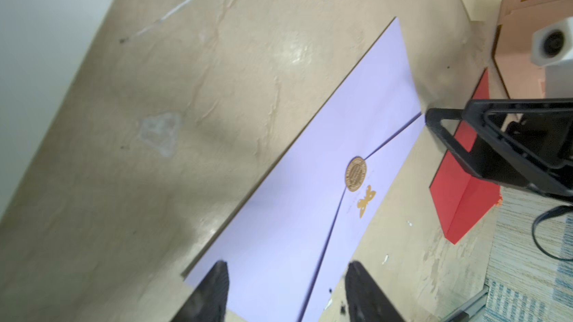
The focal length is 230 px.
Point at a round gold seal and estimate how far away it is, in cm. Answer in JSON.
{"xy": [356, 170], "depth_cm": 17.7}
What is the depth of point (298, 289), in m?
0.154
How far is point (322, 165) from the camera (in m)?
0.153
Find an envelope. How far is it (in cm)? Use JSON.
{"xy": [288, 241], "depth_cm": 14.3}
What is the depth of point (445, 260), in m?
0.336
